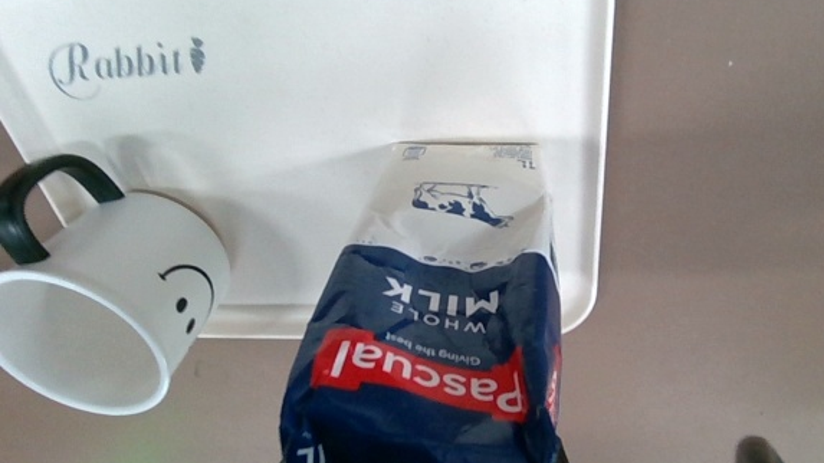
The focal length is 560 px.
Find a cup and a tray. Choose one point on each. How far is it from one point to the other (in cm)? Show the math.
Cup: pixel (107, 304), depth ≈ 24.7 cm
Tray: pixel (245, 82), depth ≈ 27.4 cm
Gap in the image plane ≈ 11.9 cm
Depth gap = 27.4 - 24.7 = 2.7 cm
Straight-line distance = sqrt(gap in the image plane^2 + depth gap^2) = sqrt(11.9^2 + 2.7^2) = 12.2 cm
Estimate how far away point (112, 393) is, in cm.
29.5
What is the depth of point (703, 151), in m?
0.275
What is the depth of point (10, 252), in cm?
24.8
